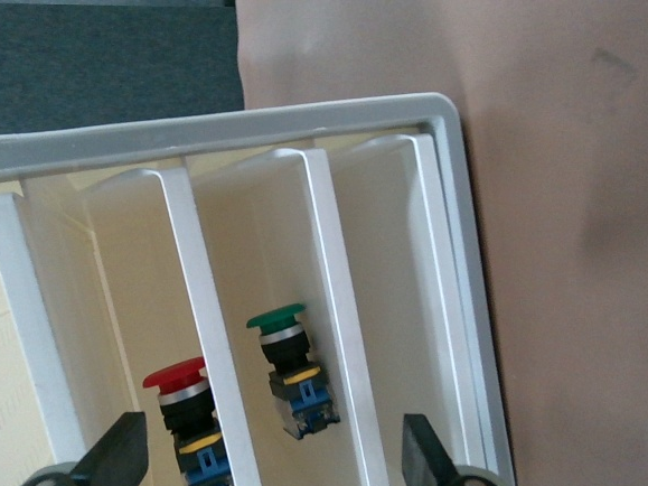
**To shift a digital zoom from framing the green-capped button seen at [287, 363] to framing the red-capped button seen at [181, 419], which horizontal direction must the view pan in the image, left or right?
A) right
B) left**
B

**To pass between the red-capped button seen at [181, 419] and the green-capped button seen at [287, 363] without going around either, which side of the green-capped button seen at [287, 363] should the fingers skim past, right or left?
A) right
B) left**
B

